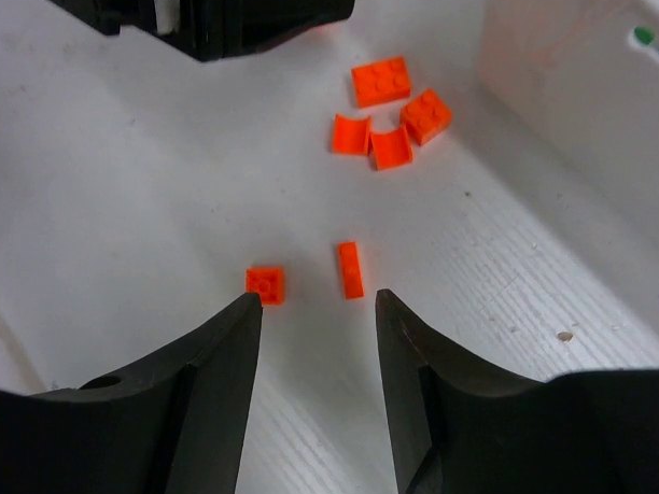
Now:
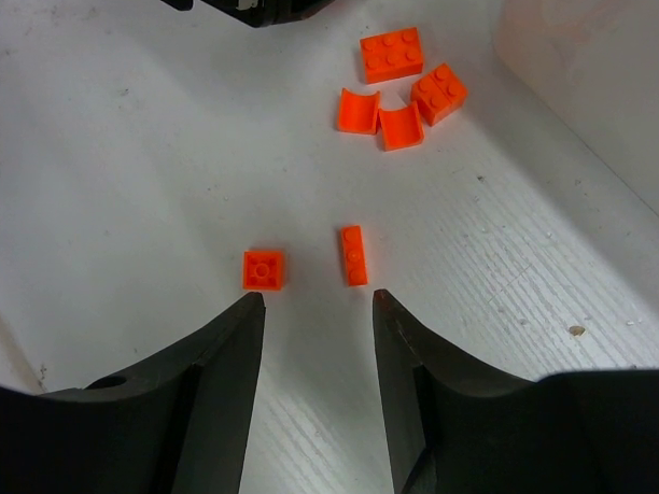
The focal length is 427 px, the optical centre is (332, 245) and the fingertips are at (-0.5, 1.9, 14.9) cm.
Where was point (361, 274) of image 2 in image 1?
[357, 287]
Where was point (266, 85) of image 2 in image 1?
[264, 113]
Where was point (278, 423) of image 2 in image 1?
[281, 434]
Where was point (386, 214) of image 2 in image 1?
[379, 230]
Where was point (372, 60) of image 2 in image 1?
[362, 87]
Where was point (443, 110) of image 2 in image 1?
[430, 131]
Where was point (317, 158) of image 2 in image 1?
[313, 179]
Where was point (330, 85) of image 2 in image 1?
[323, 111]
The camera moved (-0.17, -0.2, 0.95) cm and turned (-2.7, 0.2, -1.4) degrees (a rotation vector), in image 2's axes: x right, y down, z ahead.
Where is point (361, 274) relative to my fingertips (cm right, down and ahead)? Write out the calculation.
In image 1: (357, 287)
Lens distortion: small
Corrected for the turn = (357, 287) rotated by (2.7, -0.2, 1.4) degrees = (355, 267)
Shift in y = 267 - 274 = -7 px, too small to triangulate
Depth ≈ 16.8 cm
Right of the camera = (x - centre x) * depth / focal length = (361 - 332) * 16.8 / 427 = 1.1 cm
Down from the camera = (y - centre y) * depth / focal length = (274 - 245) * 16.8 / 427 = 1.1 cm
From the fingertips = (right, down, depth) - fingertips = (1.1, 1.1, 16.8) - (-0.5, 1.9, 14.9) = (1.6, -0.8, 1.9) cm
Between the fingers? no
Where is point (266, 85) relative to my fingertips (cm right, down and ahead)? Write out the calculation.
In image 1: (264, 113)
Lens distortion: small
Corrected for the turn = (264, 113) rotated by (2.7, -0.2, 1.4) degrees = (265, 89)
Shift in y = 89 - 85 = 4 px, too small to triangulate
Depth ≈ 18.6 cm
Right of the camera = (x - centre x) * depth / focal length = (266 - 332) * 18.6 / 427 = -2.9 cm
Down from the camera = (y - centre y) * depth / focal length = (85 - 245) * 18.6 / 427 = -7.0 cm
From the fingertips = (right, down, depth) - fingertips = (-2.9, -7.0, 18.6) - (-0.5, 1.9, 14.9) = (-2.4, -8.9, 3.7) cm
Between the fingers? no
